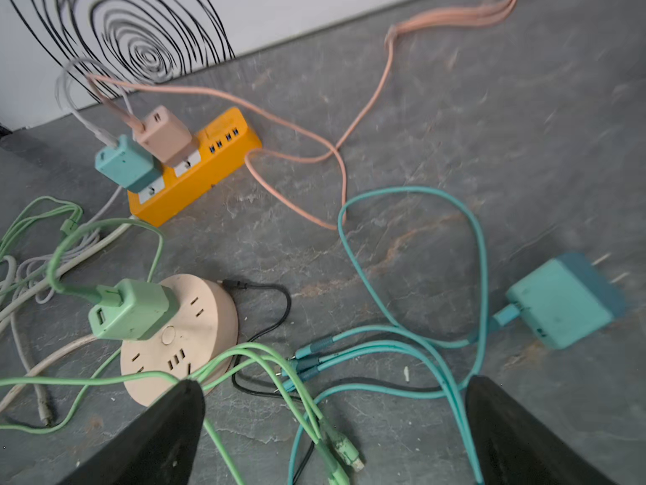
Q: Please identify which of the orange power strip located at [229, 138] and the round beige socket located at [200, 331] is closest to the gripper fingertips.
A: the round beige socket
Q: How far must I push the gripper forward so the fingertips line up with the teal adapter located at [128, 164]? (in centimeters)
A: 22.9 cm
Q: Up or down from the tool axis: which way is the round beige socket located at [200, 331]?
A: down
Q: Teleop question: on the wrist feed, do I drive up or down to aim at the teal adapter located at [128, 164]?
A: up
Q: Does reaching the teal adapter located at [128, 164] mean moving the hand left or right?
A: left
